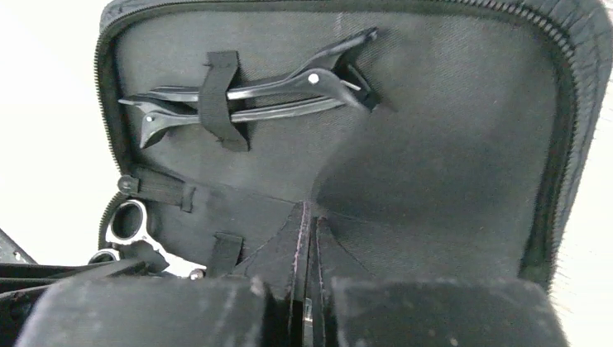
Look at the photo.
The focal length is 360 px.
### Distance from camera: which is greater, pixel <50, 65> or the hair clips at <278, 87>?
Pixel <50, 65>

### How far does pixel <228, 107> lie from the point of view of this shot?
15.2 cm

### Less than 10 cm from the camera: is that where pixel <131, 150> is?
No

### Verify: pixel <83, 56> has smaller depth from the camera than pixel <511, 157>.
No

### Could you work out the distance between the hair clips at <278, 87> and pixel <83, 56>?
15.2 cm

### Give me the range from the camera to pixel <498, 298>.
3.2 cm

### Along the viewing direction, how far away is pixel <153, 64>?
17.2 cm

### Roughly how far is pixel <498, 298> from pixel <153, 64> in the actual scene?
17.8 cm

